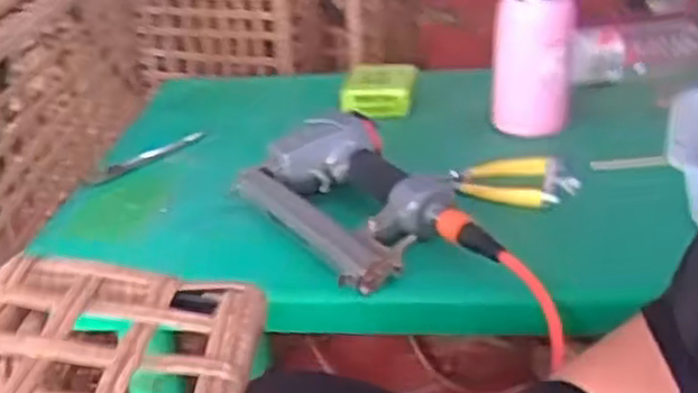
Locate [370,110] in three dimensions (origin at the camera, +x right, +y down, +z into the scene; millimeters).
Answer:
(25, -100, 980)

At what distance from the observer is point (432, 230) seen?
0.72 m

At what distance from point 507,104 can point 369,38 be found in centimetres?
45.1

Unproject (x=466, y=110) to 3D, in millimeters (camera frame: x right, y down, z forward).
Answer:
(134, -98, 977)

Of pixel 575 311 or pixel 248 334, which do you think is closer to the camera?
pixel 248 334

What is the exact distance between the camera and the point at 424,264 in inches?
26.71

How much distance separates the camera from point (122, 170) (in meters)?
0.92

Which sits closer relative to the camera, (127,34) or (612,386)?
(612,386)

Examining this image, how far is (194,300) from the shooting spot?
414 millimetres

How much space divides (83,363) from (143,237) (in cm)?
44.2

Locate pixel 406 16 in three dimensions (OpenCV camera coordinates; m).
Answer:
(0.089, -0.281, 1.327)

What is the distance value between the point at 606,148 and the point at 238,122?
0.42m

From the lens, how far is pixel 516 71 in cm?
87.0

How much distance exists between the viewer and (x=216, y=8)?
1229mm

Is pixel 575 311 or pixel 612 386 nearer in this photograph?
pixel 612 386

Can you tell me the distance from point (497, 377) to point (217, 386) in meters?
0.98

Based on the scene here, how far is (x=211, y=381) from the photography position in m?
0.35

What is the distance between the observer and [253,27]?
1.24 m

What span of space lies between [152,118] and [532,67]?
1.466ft

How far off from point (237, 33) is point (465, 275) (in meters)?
0.70

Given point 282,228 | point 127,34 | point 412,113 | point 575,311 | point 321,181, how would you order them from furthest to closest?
1. point 127,34
2. point 412,113
3. point 321,181
4. point 282,228
5. point 575,311

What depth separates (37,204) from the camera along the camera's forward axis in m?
0.87

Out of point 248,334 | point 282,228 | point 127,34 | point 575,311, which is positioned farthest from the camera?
point 127,34
